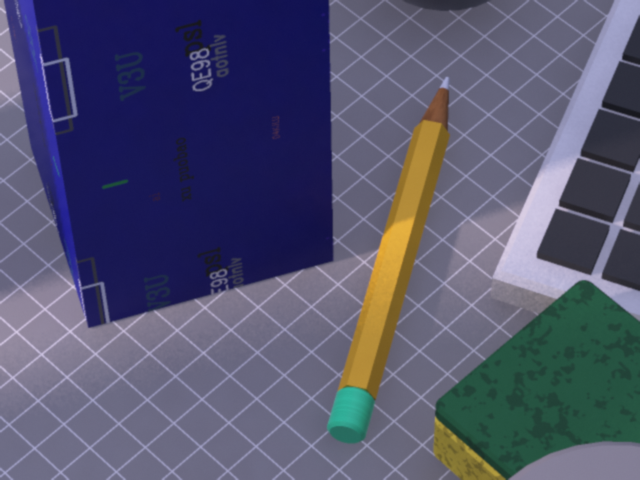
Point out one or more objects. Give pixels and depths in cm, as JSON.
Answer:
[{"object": "pencil", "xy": [391, 274], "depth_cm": 68.4}]

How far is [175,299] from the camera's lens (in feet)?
2.257

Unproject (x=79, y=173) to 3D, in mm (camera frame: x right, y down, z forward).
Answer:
(-62, -17, 628)

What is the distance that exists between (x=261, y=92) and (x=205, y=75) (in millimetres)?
19

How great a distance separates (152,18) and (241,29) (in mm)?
25

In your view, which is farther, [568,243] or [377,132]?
[377,132]

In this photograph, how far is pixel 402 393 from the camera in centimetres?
67.3

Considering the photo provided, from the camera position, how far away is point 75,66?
1.948ft

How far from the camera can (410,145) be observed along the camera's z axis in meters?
0.714

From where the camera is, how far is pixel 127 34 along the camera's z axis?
1.937 ft

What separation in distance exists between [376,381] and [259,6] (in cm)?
12.2

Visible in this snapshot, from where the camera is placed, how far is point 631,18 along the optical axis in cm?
73.0

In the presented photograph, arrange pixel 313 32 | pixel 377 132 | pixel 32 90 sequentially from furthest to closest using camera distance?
pixel 377 132 > pixel 32 90 > pixel 313 32

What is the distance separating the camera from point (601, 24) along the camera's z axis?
2.451ft

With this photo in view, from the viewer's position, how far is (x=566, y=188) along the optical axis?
27.21 inches

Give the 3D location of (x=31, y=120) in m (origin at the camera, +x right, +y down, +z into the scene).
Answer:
(-0.081, -0.034, 0.688)

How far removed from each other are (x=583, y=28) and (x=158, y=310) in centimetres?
16.2

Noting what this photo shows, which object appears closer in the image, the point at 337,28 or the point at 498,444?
the point at 498,444
